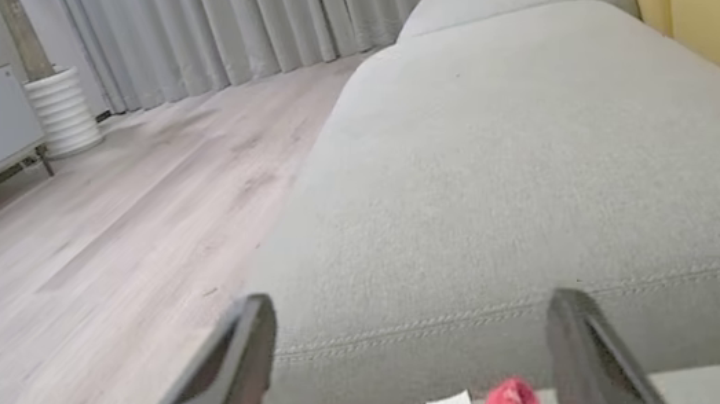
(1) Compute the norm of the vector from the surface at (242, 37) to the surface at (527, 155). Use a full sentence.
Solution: Taking depth into account, the surface at (242, 37) and the surface at (527, 155) are 10.9 feet apart.
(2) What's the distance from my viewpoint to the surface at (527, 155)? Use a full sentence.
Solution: In this image, the depth of the surface at (527, 155) is roughly 2.0 feet.
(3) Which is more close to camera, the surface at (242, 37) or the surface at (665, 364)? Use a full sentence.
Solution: From the camera's viewpoint, the closer of the surface at (242, 37) and the surface at (665, 364) is the surface at (665, 364).
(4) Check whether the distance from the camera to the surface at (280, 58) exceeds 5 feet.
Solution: yes
